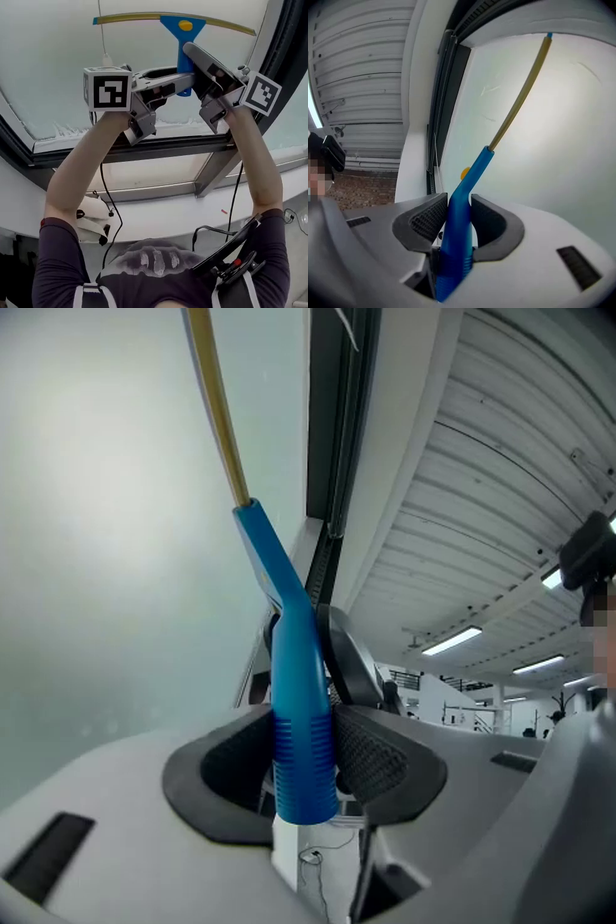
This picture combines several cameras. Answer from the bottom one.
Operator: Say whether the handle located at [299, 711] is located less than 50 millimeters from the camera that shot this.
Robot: No
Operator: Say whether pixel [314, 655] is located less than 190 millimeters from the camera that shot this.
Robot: Yes
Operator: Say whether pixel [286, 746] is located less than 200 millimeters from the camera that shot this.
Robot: Yes
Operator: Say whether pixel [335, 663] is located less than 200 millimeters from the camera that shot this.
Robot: Yes
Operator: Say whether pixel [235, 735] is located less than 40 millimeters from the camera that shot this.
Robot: No
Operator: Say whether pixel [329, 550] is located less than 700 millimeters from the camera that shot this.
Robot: Yes
